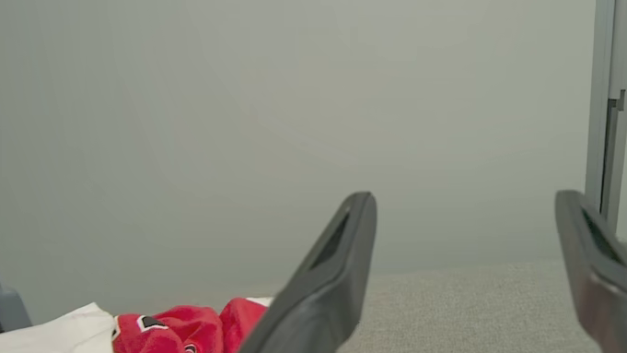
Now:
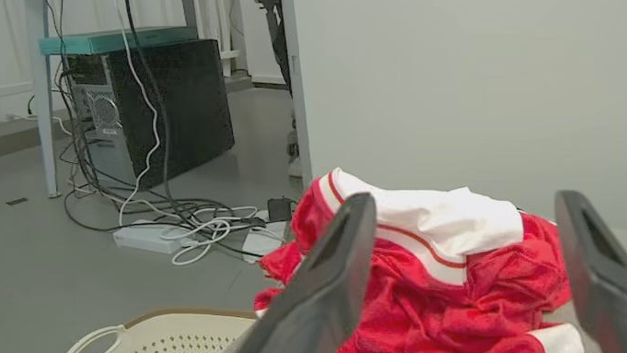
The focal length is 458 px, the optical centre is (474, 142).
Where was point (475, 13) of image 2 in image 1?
[175, 50]
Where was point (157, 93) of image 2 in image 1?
out of view
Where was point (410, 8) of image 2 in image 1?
[87, 51]
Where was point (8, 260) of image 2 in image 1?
out of view
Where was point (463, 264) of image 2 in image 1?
out of view
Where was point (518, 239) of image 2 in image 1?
out of view
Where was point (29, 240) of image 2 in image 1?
out of view
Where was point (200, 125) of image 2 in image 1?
out of view
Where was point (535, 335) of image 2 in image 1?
out of view
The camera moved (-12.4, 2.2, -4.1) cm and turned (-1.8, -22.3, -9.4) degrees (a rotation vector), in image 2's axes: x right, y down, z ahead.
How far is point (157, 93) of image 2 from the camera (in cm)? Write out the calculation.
Same point in image 1: out of view, so can't triangulate
Depth: about 149.5 cm
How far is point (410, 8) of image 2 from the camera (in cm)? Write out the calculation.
Same point in image 1: (87, 51)
Lens distortion: too large to triangulate
Depth: about 80.4 cm
